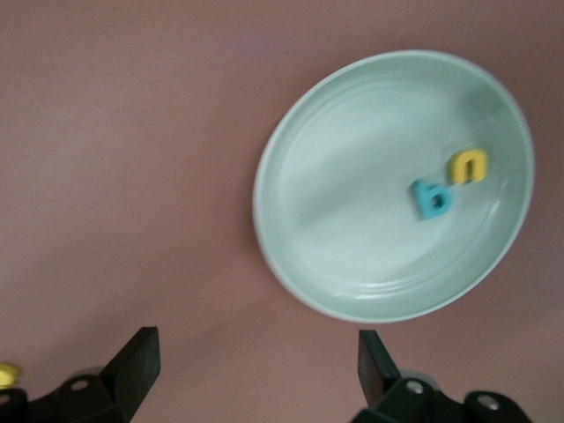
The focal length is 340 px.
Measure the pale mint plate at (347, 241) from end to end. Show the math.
Actual size: about 19.9 cm
Edge pixels: (290, 290), (498, 82)
Size in pixels = sqrt((498 - 290)^2 + (290 - 82)^2) = 294 px
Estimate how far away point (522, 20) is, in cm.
23.0
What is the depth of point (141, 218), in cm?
25.8
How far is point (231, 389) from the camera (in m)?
0.32
